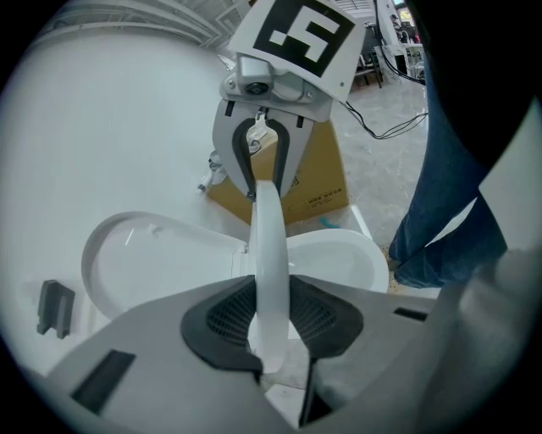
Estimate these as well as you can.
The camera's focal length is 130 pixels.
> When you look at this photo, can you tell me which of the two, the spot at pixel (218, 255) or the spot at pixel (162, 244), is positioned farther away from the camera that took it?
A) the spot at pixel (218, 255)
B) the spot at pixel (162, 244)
A
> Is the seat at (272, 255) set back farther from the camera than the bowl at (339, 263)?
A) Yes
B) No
B
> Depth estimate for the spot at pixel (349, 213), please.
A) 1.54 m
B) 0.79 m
B
